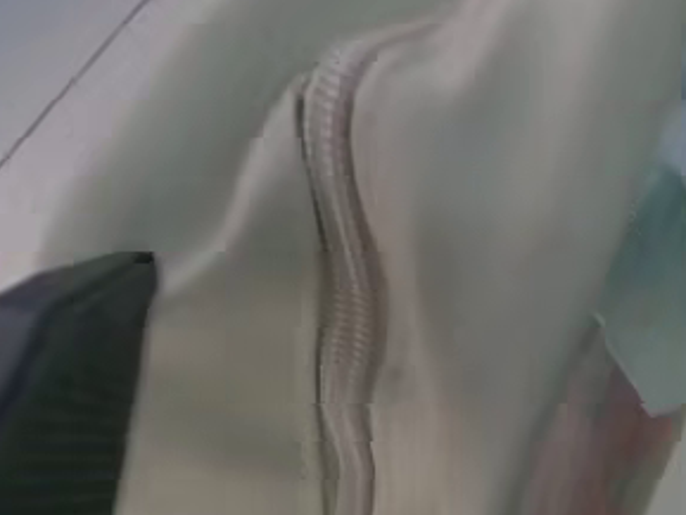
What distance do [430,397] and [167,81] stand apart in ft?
0.176

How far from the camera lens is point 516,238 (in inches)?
3.95

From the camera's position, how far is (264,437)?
0.435ft

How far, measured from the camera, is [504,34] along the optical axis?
104mm

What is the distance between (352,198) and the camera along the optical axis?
0.104 metres

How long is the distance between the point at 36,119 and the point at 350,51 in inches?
10.25

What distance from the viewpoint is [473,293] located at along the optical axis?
102 mm

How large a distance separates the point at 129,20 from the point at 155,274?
0.951 feet

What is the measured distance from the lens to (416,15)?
0.121 m

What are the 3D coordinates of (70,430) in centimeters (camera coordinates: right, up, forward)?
(-2.2, -1.4, 7.8)

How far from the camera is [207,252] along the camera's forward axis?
4.64 inches

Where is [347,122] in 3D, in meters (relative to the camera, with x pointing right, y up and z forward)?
(0.001, 0.015, 0.102)

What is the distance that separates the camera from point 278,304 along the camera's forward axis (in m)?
0.118

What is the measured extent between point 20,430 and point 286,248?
0.049 m

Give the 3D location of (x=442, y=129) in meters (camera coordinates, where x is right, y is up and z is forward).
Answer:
(0.011, 0.014, 0.100)

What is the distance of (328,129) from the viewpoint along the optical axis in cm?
10.3
